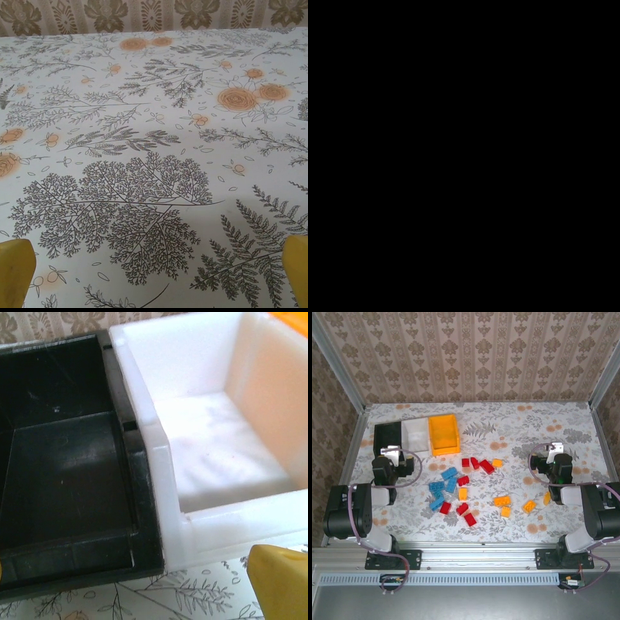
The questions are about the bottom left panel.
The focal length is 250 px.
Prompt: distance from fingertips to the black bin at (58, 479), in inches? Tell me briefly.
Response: Straight-line range from the fingertips to the black bin at (58, 479): 5.1 in.

